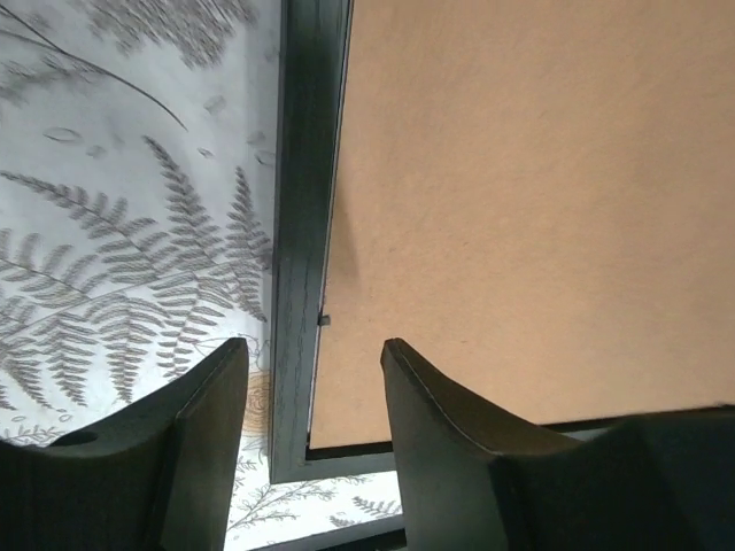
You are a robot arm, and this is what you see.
<question>Which side of the fingers is the brown backing board @ (571,234) on, and how far over in cm? Format: JSON Use signs: + is right.</question>
<answer>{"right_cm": 9.5}</answer>
<question>In order to align with the patterned cloth @ (56,125), should the arm translate left or right? Format: JSON</question>
<answer>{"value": "left"}</answer>
<question>Question for the scene: gripper goes 3 cm ahead in its facing direction — is the patterned cloth @ (56,125) still beyond it? Format: JSON</question>
<answer>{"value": true}</answer>
<question>Determine the axial distance between the fingertips and the brown backing board @ (571,234). Give it in cm. Format: JSON</question>
<answer>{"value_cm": 5.2}</answer>
